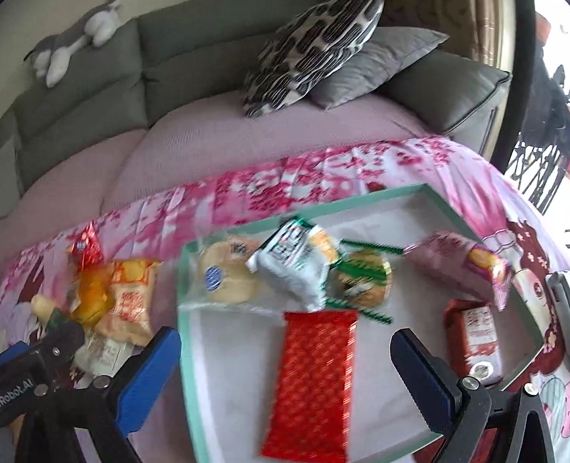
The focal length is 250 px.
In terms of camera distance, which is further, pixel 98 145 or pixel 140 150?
pixel 98 145

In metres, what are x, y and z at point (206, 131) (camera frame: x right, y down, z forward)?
(-0.165, -0.217, 0.491)

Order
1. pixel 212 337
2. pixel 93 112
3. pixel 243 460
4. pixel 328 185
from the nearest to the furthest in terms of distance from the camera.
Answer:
1. pixel 243 460
2. pixel 212 337
3. pixel 328 185
4. pixel 93 112

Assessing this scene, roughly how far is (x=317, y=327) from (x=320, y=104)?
1.541 feet

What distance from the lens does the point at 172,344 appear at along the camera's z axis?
0.306 feet

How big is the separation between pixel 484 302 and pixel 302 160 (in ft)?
1.02

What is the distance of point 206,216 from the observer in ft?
1.03

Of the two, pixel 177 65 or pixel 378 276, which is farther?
pixel 177 65

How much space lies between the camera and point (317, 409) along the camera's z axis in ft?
0.46

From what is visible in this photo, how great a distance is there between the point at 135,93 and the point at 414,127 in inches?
37.27

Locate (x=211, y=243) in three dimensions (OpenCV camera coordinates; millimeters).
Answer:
(-73, 11, 242)

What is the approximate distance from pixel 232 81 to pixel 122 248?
730 mm

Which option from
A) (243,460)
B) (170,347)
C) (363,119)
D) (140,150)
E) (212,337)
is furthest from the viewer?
(140,150)

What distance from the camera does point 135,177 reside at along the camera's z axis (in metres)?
0.44

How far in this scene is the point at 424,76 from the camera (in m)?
0.45

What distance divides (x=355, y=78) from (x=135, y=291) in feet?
1.83

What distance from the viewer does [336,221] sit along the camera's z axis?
0.27 m

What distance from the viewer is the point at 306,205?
302 millimetres

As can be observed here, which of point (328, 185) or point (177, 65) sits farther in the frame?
point (177, 65)

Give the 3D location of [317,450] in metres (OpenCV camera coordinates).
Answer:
(0.022, 0.145, 0.121)

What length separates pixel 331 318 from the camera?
0.609ft

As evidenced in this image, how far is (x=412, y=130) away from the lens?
1.489 ft
